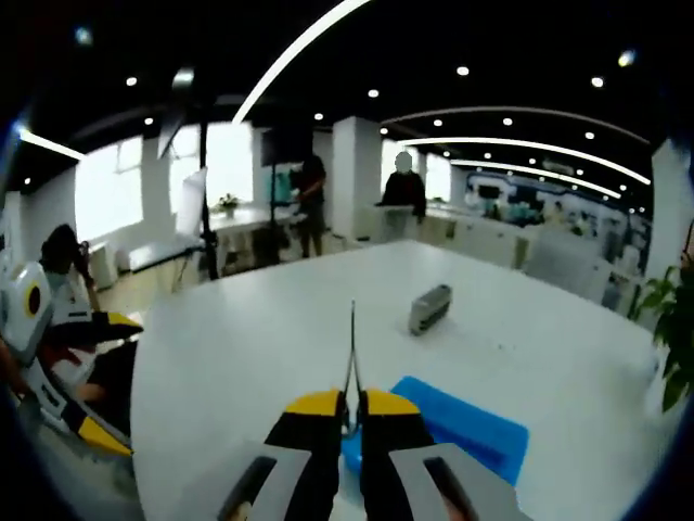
Say the depth of the spot at pixel x=239, y=217. Report lengths in feet.
Answer: 7.9
Depth of the spot at pixel x=213, y=197 from the viewer in feet?
Answer: 11.5
which is deeper the spot at pixel x=234, y=243 or the spot at pixel x=437, y=406
Answer: spot at pixel x=234, y=243
Tell me the distance between the camera and the spot at pixel x=525, y=239. Report lengths in feet.
Answer: 6.6
please estimate depth for the spot at pixel x=497, y=384
Report lengths in feet.
Answer: 0.9
Report the depth value at the spot at pixel x=442, y=122. Report lengths in feet.
Answer: 12.0
